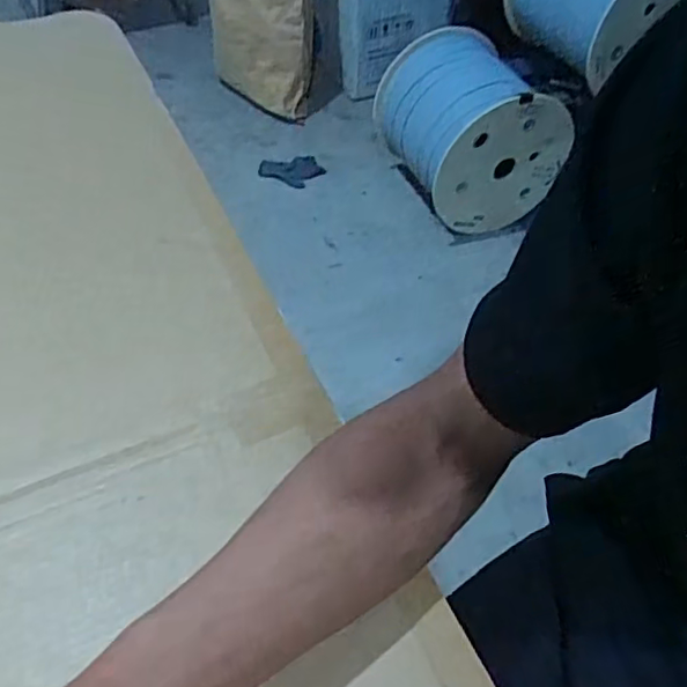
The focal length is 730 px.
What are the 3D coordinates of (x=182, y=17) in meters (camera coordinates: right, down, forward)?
(-0.527, -1.063, 2.387)

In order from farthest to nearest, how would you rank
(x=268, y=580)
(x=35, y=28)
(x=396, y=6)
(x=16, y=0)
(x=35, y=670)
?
(x=16, y=0), (x=396, y=6), (x=35, y=28), (x=35, y=670), (x=268, y=580)

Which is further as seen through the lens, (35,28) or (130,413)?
(35,28)

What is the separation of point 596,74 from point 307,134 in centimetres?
76.6

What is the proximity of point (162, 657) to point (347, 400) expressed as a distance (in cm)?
109.0

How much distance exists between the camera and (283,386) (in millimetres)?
517

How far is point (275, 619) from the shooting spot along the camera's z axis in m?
0.355

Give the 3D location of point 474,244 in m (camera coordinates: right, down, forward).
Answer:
(0.300, -0.226, 1.672)

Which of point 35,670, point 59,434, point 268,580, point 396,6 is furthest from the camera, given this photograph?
point 396,6

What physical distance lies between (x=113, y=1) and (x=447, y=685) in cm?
253.1

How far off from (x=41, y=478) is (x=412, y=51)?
1.440 meters

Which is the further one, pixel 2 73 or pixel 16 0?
pixel 16 0

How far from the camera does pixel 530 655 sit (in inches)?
18.89

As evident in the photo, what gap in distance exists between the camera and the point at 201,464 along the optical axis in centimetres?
47.4

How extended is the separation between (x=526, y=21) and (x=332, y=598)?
5.855 ft

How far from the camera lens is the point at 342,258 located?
1668 millimetres

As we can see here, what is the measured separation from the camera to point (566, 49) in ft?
6.424

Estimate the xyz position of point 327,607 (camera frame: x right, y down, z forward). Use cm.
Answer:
(-0.8, 13.3, 36.9)

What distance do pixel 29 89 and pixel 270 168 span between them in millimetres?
924

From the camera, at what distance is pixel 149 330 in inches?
21.60

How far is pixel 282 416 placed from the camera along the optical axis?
0.500m

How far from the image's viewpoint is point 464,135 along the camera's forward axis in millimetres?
1510
